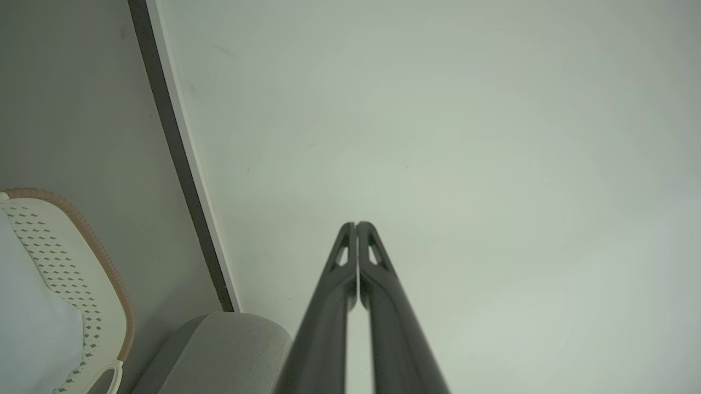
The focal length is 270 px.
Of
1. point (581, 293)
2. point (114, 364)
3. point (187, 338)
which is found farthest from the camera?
point (581, 293)

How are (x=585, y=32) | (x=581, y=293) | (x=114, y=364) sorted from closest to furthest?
(x=114, y=364), (x=585, y=32), (x=581, y=293)

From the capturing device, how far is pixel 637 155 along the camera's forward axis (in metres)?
0.631

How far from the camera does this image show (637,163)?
2.100 ft

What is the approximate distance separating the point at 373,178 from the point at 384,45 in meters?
0.303

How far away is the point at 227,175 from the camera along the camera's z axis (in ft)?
2.351

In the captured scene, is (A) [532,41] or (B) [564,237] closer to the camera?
(A) [532,41]

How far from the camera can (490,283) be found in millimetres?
862

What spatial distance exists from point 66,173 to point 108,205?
100 millimetres

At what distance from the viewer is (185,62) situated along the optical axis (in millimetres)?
582

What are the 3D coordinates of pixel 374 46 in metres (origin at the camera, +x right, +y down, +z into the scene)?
(0.051, -0.344, 0.558)

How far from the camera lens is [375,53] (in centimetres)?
56.4

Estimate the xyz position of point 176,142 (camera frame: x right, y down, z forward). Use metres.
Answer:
(-0.447, -0.171, 0.672)

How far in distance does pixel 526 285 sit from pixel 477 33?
2.497 ft

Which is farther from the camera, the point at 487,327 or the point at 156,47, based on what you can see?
the point at 487,327

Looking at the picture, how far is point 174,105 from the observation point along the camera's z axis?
619mm

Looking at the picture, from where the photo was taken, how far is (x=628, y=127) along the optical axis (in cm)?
60.3

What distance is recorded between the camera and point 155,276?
2.141 ft

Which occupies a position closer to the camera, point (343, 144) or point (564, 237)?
point (343, 144)

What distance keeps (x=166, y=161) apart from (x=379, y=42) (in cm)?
59.8

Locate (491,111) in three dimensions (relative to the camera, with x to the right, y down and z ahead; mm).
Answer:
(325, -227, 610)

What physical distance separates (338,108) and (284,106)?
0.417 feet

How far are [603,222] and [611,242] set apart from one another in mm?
88
